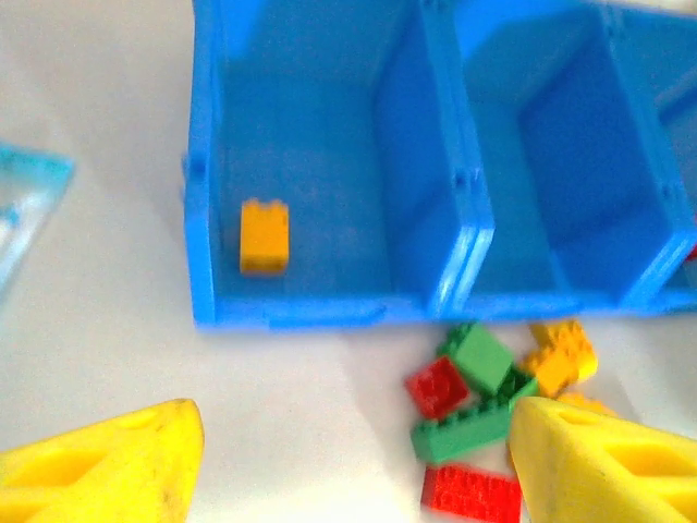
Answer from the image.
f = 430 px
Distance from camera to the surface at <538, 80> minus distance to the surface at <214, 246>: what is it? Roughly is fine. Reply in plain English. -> The additional distance from the camera to the surface at <538, 80>, beyond the surface at <214, 246>, is 157 mm.
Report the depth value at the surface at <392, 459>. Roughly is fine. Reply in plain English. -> The distance between the lens and the surface at <392, 459> is 293 mm.
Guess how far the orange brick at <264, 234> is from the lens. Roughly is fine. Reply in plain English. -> The distance from the camera to the orange brick at <264, 234> is 282 mm.
